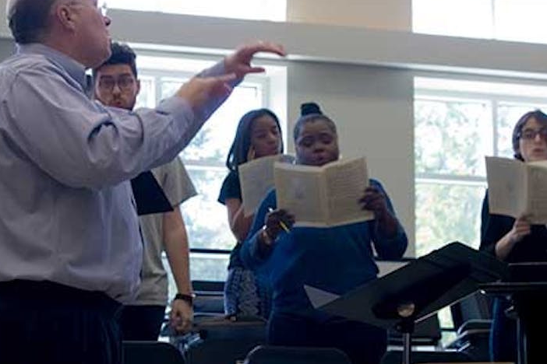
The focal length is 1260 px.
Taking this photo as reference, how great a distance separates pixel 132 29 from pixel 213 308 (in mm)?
2902

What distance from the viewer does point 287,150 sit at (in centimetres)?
848

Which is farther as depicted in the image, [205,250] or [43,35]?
[205,250]

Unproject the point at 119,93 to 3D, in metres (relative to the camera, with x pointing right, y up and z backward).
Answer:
(-0.49, 0.28, -4.00)

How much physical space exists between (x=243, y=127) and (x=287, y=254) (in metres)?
0.88

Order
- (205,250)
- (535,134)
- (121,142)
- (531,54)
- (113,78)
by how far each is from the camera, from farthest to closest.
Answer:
(531,54) → (205,250) → (535,134) → (113,78) → (121,142)

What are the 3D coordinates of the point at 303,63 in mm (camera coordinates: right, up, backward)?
(212, 839, -8868)

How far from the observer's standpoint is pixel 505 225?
4.63 meters

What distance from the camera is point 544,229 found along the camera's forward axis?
4.51m

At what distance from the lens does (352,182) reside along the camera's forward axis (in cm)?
402

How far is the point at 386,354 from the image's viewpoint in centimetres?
426

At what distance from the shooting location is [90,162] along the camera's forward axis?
2238 mm

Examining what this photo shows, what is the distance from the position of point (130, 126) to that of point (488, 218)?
102 inches

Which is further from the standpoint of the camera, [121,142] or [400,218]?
[400,218]

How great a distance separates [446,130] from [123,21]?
2.74 m

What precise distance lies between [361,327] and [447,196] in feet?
18.0

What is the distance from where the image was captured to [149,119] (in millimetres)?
2317

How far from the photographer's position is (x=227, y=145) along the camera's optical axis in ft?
29.7

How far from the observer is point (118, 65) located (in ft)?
13.1

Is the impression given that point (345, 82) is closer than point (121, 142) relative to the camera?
No

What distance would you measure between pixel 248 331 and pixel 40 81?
2689 millimetres

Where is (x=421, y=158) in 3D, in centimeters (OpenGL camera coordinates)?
(110, 18, -942)

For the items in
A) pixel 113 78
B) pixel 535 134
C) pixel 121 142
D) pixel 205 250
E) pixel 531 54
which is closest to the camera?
pixel 121 142
